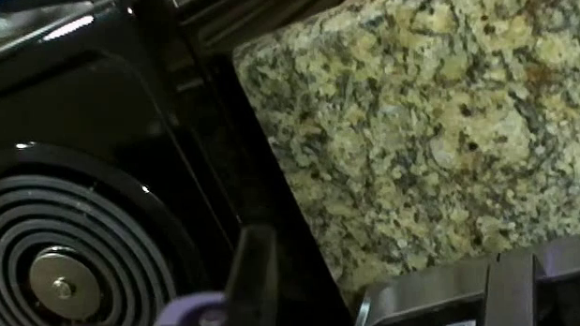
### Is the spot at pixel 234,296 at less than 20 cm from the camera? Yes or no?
yes

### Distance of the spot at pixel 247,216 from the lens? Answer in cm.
Depth: 48.1 cm.

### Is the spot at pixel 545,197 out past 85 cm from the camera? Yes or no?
no

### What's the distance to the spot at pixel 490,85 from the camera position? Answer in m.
0.439 m or so.

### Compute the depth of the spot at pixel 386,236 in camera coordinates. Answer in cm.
Looks like 51.2 cm.

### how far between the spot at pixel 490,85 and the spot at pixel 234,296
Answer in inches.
Roughly 13.8 in.

